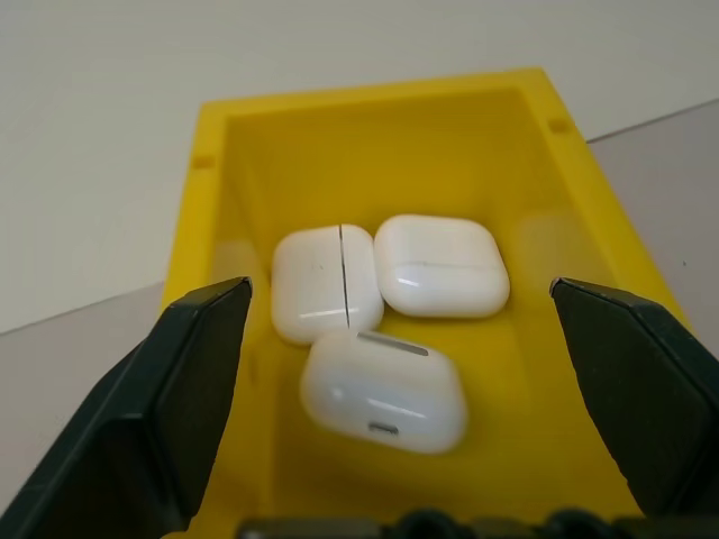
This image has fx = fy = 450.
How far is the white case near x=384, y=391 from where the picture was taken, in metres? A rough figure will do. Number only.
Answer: 0.13
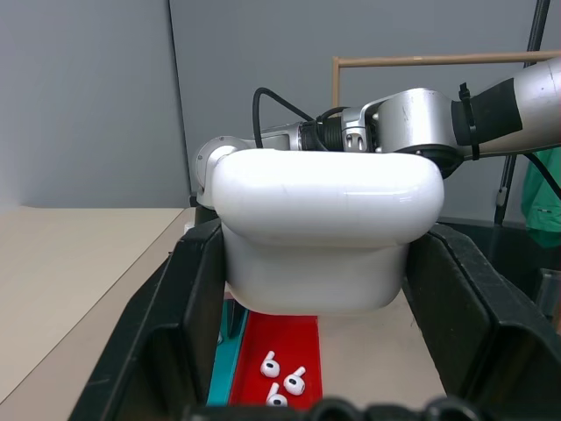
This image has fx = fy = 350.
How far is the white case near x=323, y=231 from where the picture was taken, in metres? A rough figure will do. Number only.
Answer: 0.08
